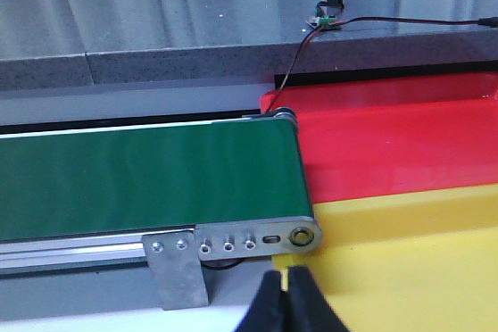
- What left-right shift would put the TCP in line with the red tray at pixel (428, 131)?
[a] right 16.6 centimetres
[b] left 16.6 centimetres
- a
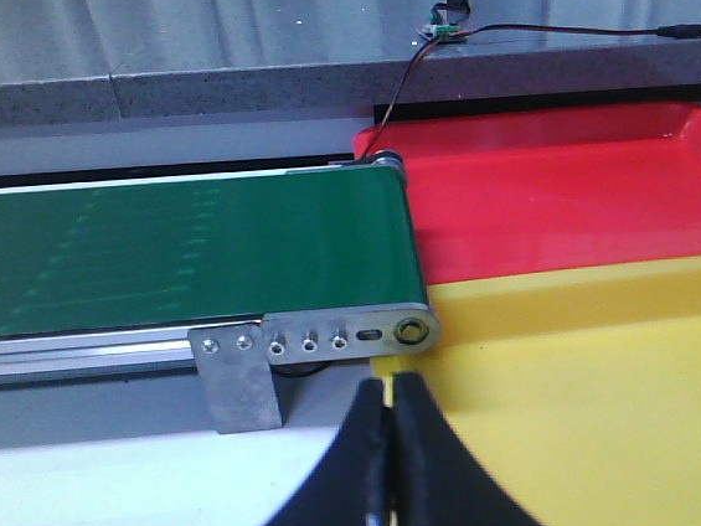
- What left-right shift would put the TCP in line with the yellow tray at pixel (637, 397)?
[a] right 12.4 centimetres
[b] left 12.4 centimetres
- a
